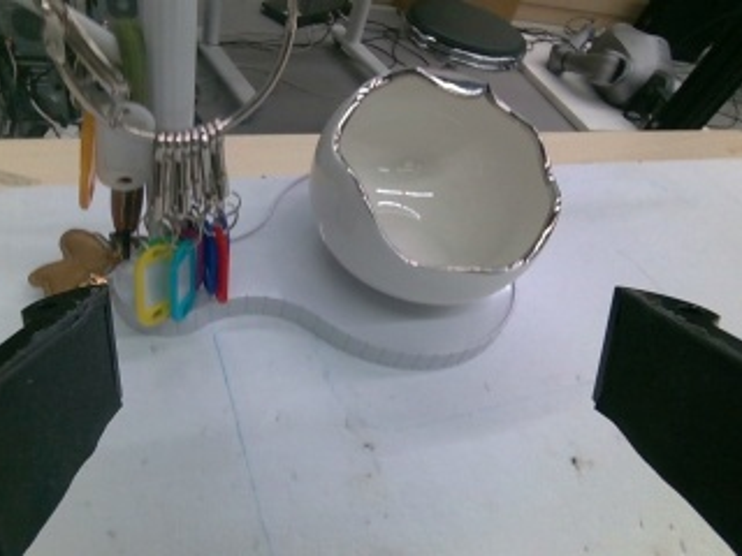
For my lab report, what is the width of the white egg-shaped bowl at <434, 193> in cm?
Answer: 12.6 centimetres
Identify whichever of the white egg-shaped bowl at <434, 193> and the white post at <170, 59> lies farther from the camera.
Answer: the white egg-shaped bowl
